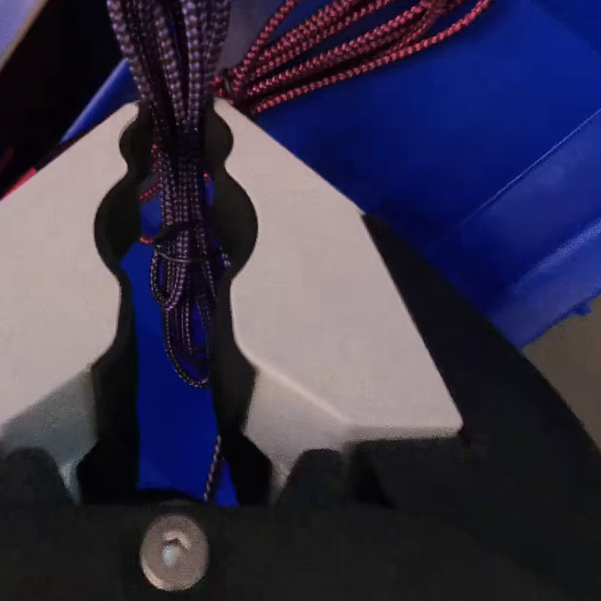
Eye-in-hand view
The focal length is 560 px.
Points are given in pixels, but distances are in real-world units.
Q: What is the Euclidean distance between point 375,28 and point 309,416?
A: Roughly 0.140 metres.
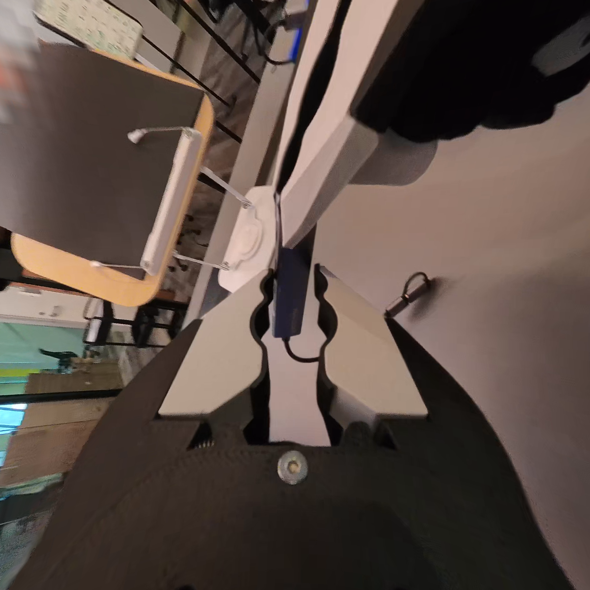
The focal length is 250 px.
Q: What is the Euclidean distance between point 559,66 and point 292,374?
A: Roughly 0.345 metres.
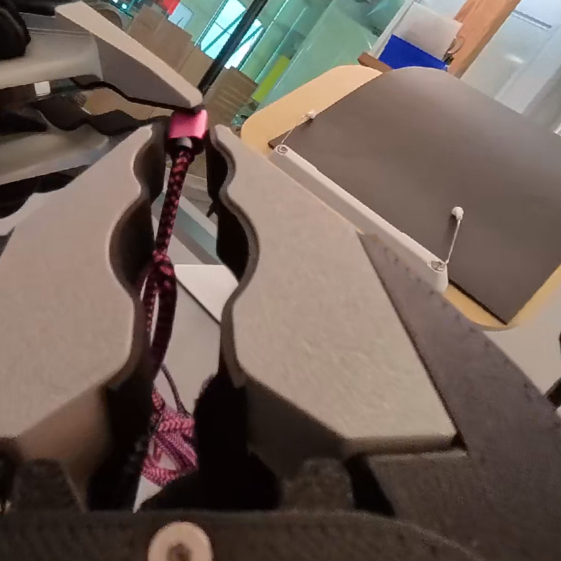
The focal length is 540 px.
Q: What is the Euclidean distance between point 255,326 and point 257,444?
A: Roughly 0.015 metres.
